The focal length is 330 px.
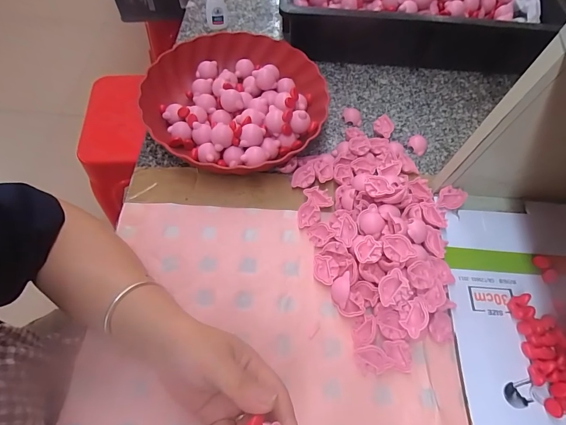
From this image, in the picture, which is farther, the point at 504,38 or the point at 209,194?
the point at 504,38

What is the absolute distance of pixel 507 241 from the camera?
384mm

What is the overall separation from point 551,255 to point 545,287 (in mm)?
43

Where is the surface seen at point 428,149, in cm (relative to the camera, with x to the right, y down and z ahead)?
(20.9, -9.1, 47.1)

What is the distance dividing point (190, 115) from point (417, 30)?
13.52 inches

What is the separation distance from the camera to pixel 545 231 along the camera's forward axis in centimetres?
39.1

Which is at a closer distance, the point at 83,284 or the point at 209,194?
the point at 83,284

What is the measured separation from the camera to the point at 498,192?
406 millimetres

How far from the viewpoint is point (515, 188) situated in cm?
39.7

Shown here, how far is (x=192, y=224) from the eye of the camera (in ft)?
1.283

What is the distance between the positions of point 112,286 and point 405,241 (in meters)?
0.287

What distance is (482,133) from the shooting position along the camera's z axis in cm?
32.5

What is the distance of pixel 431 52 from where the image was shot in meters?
0.511

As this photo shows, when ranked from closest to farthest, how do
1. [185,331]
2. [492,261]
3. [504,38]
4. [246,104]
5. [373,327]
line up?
[185,331]
[373,327]
[492,261]
[246,104]
[504,38]

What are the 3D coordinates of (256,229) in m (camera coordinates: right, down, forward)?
(-0.031, 0.020, 0.393)

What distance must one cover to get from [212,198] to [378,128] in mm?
252

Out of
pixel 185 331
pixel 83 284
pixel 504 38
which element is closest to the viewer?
pixel 185 331

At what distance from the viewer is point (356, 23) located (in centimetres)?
46.0

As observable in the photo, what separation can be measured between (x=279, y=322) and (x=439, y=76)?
46.8 cm

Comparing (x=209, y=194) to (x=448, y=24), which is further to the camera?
(x=448, y=24)

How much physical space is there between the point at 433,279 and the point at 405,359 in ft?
0.277

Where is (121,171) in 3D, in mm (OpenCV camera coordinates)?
(-371, -93, 774)

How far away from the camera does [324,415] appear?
307mm
